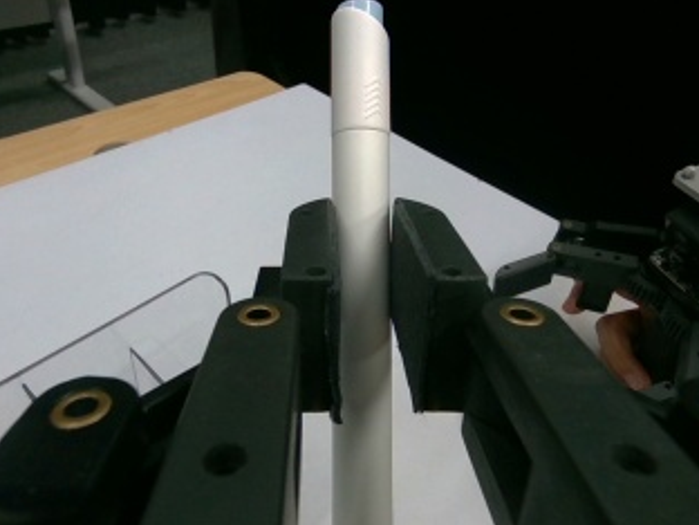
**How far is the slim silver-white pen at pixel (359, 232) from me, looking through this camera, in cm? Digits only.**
9

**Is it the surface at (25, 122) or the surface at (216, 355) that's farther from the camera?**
surface at (25, 122)

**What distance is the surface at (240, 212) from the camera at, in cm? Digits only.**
41

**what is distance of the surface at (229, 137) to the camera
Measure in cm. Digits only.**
48

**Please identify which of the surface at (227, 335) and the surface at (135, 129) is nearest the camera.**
surface at (227, 335)

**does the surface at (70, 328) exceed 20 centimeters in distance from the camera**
Yep

